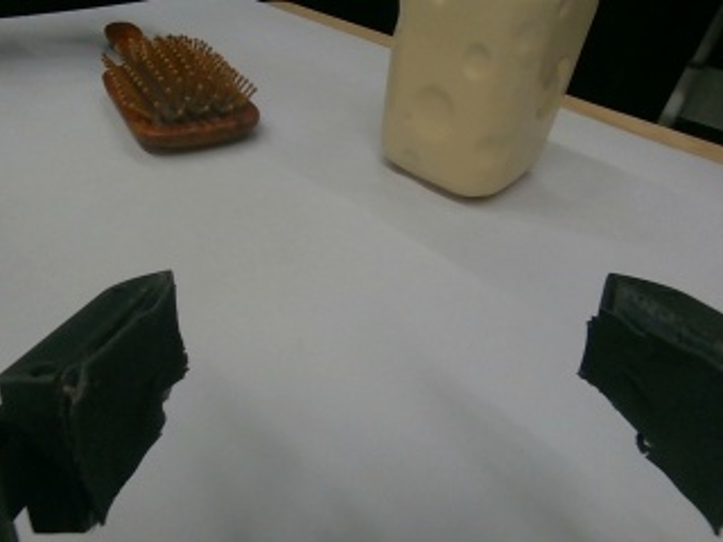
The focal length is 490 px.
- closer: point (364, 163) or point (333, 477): point (333, 477)
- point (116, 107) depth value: 31.8 cm
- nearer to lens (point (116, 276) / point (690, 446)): point (690, 446)
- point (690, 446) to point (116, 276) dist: 21.0 cm
